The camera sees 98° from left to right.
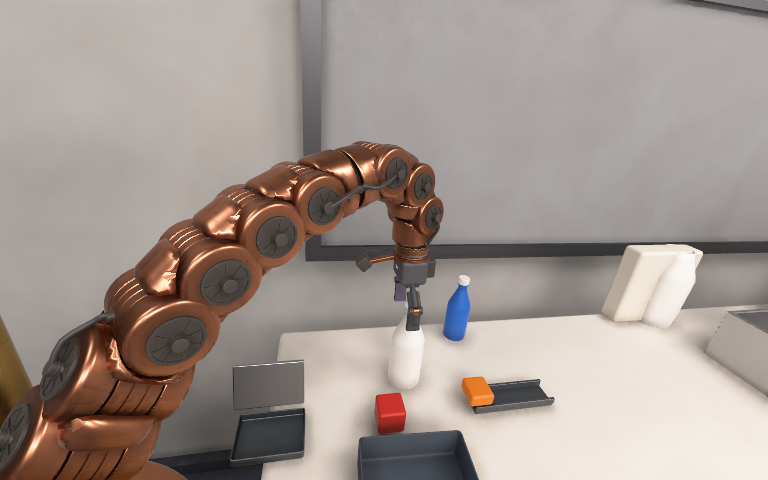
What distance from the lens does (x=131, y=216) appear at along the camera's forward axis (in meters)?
1.012

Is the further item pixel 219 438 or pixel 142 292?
pixel 219 438

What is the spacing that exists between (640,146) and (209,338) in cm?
141.8

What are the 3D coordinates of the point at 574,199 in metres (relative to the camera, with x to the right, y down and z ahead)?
(0.684, -0.146, 1.211)

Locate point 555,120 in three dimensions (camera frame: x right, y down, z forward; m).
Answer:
(0.547, -0.381, 1.076)

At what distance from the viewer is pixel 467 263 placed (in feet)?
4.299

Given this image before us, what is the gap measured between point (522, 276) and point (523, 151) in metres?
0.538

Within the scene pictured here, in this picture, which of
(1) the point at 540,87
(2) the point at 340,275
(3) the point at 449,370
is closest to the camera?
(3) the point at 449,370

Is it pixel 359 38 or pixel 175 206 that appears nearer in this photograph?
pixel 359 38

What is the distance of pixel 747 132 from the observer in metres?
1.233

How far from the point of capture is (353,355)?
0.821 m

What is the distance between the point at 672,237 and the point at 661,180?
287 mm

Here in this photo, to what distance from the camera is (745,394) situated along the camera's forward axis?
80.1cm

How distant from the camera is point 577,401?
29.28 inches

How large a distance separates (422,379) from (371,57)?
0.829 m

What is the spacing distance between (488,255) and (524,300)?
37.5cm

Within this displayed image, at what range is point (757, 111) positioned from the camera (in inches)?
47.40

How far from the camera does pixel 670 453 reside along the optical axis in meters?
0.646

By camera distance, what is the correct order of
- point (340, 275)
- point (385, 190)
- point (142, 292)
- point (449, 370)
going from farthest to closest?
point (340, 275) → point (449, 370) → point (385, 190) → point (142, 292)

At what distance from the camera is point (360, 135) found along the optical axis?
982 millimetres

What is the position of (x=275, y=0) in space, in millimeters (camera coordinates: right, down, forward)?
(-279, -615, 865)

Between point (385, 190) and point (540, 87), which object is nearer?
point (385, 190)

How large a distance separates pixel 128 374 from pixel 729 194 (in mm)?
1931
